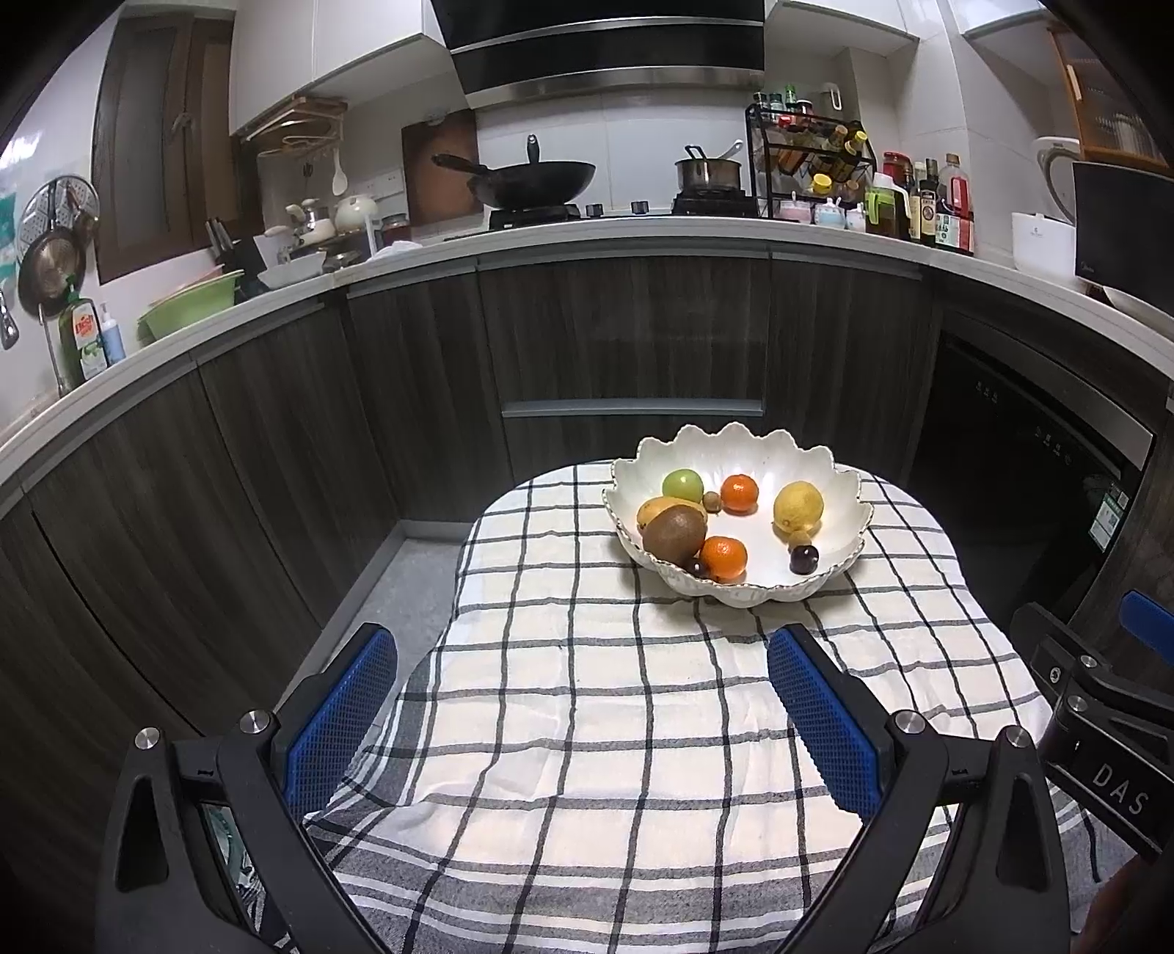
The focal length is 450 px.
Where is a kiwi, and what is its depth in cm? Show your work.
Pixel: (674, 538)
Edges: (662, 559), (688, 506)
Size in the image = √((688 - 662)² + (559 - 506)²) = 59 px
True size ≈ 5.7 cm
Distance = focal length × true size / size in the image = 450 × 5.7 / 59 = 43.5 cm
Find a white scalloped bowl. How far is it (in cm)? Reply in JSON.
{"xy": [772, 459], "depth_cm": 54.0}
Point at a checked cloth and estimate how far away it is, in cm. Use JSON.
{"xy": [593, 770], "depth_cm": 28.2}
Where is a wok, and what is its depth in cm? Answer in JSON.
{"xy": [536, 183], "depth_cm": 86.6}
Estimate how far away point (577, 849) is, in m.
0.229
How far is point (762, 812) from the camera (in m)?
0.234
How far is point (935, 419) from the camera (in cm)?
75.3
